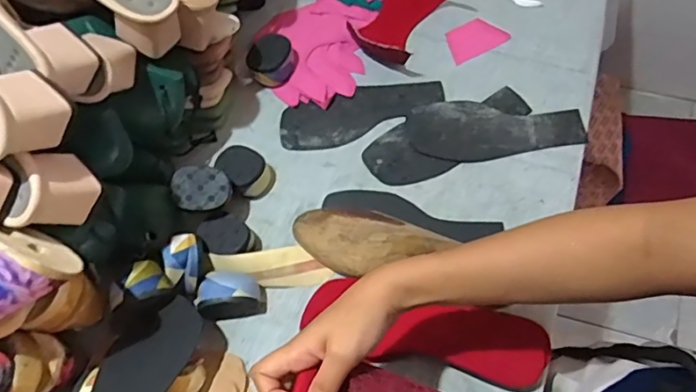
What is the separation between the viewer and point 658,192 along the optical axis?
1309 mm

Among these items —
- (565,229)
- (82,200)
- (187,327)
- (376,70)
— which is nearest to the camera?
(565,229)

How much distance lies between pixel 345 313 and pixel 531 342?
0.237 metres

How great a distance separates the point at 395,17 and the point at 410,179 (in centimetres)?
26.0

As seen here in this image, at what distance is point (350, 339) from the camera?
375 mm

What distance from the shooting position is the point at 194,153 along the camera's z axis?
2.225 ft

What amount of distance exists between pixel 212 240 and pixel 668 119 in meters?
1.435

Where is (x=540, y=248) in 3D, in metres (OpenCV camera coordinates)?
(0.139, 0.038, 0.386)

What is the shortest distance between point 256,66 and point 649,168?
1.072 meters

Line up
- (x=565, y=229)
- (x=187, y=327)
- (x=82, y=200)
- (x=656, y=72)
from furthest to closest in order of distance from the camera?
(x=656, y=72) > (x=187, y=327) > (x=82, y=200) > (x=565, y=229)

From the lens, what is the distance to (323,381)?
0.373 metres

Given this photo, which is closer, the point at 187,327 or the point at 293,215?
the point at 187,327

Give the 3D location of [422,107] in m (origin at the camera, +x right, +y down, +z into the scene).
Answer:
(0.094, -0.111, 0.679)

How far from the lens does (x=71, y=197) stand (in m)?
0.448

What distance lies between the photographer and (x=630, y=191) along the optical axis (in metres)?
1.314

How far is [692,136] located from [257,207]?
1325mm

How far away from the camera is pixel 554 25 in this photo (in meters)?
0.714

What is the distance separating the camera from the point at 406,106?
0.682 metres

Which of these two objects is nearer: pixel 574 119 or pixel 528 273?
pixel 528 273

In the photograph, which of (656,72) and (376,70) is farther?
(656,72)

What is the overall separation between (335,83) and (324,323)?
1.266 feet

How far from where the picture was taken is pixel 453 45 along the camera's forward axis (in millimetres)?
725

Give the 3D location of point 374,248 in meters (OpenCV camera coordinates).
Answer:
(0.028, 0.054, 0.554)
